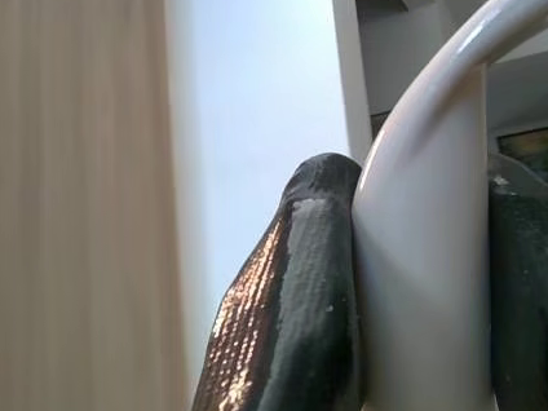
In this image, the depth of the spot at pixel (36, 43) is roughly 985 mm.
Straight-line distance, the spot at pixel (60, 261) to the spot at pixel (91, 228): 87 mm.
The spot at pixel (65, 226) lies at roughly 983 mm from the camera.
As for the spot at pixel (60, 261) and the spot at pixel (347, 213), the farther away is the spot at pixel (60, 261).
